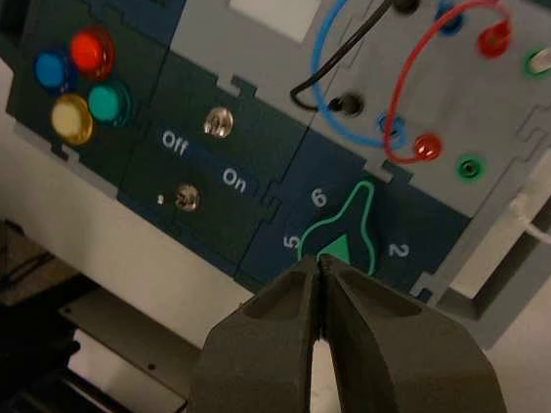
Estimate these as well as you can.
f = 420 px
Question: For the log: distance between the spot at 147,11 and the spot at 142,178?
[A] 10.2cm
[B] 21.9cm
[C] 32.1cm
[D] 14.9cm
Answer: [A] 10.2cm

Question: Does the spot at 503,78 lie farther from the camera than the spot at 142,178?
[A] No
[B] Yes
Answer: [A] No

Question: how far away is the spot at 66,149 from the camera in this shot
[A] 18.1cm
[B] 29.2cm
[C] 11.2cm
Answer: [B] 29.2cm

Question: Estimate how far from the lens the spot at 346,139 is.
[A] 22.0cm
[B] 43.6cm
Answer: [A] 22.0cm

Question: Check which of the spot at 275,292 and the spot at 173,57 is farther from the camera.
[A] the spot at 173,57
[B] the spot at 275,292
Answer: [A] the spot at 173,57

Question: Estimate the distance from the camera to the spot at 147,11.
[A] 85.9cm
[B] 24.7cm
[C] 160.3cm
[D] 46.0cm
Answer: [B] 24.7cm

